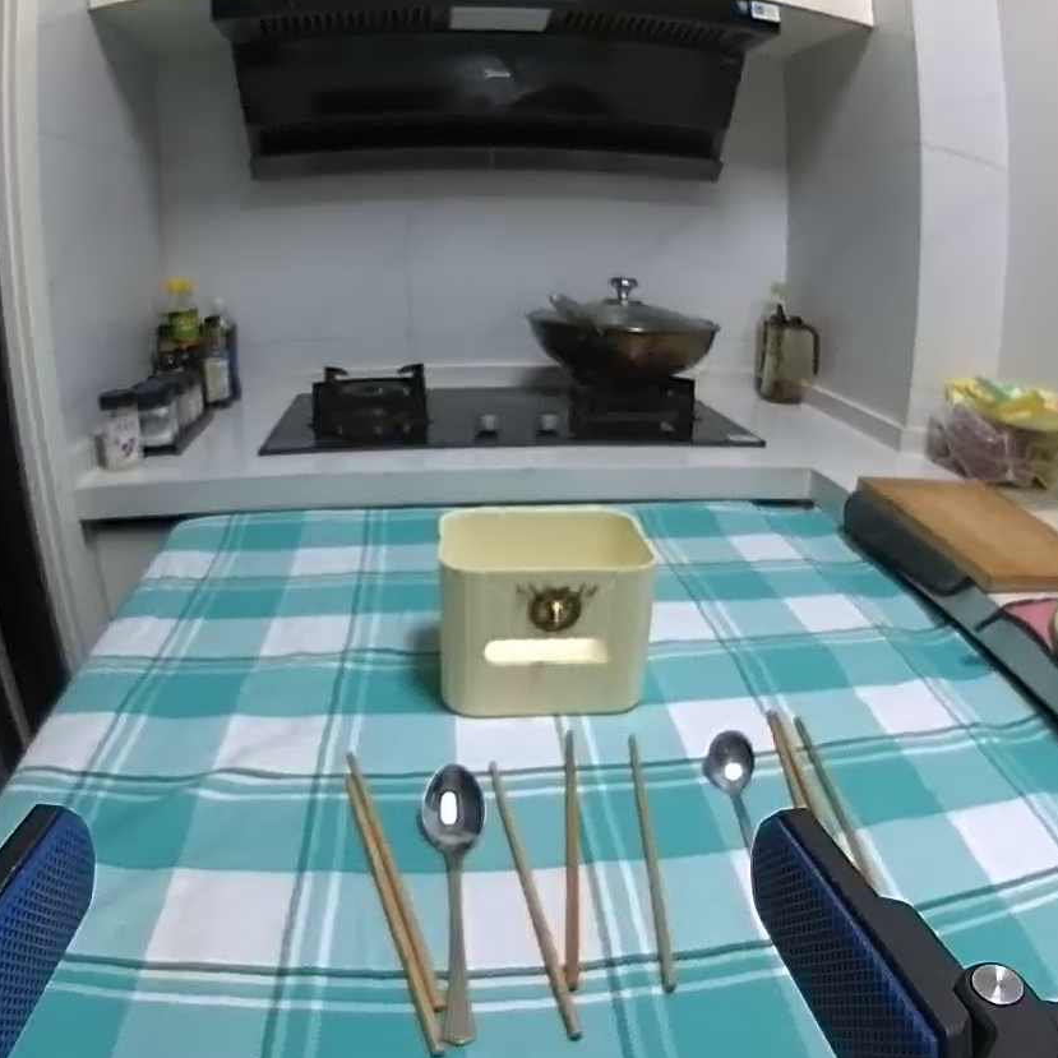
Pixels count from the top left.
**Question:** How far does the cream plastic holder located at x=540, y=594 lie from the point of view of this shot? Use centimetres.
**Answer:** 55.2 cm.

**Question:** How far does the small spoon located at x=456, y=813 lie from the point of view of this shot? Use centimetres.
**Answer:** 47.7 cm.

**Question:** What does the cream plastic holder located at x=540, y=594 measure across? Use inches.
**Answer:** 6.0 in.

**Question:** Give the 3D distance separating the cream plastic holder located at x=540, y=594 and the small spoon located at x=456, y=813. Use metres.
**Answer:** 0.167 m.

